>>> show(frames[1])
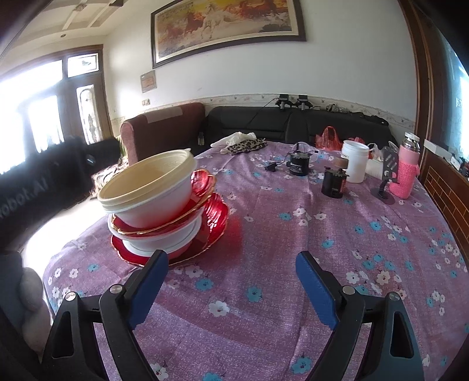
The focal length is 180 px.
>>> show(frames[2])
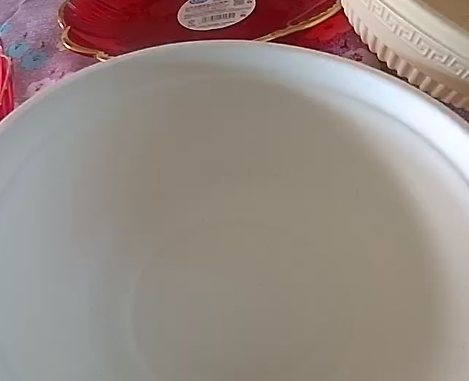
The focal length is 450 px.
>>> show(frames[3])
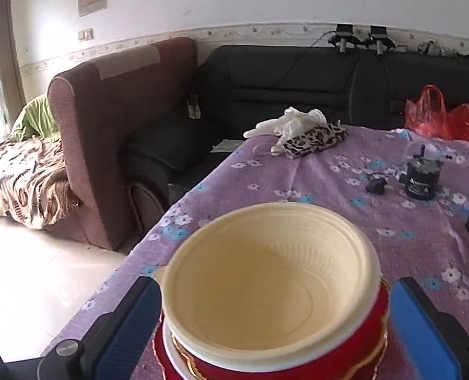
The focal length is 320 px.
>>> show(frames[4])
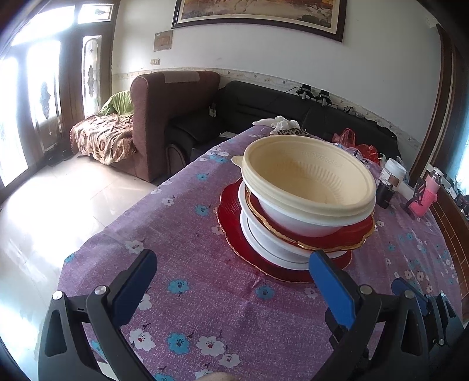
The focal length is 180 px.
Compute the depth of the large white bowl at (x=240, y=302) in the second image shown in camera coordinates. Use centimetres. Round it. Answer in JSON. {"result_cm": 10}
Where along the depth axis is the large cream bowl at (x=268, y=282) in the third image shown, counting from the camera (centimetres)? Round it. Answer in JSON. {"result_cm": 25}
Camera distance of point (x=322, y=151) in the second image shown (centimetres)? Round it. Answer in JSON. {"result_cm": 11}
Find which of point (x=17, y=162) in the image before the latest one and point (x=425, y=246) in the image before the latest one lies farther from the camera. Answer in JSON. {"result": "point (x=17, y=162) in the image before the latest one"}
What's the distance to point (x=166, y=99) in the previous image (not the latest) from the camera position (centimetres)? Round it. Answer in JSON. {"result_cm": 167}
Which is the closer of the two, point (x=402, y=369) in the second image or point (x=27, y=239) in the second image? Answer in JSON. {"result": "point (x=402, y=369) in the second image"}
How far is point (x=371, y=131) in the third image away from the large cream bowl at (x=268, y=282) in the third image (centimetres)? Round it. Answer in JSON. {"result_cm": 61}
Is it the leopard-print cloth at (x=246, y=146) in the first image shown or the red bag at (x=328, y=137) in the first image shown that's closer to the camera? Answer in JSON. {"result": "leopard-print cloth"}
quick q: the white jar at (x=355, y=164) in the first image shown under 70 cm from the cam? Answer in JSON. {"result": true}
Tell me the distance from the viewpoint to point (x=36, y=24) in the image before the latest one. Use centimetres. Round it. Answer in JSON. {"result_cm": 226}
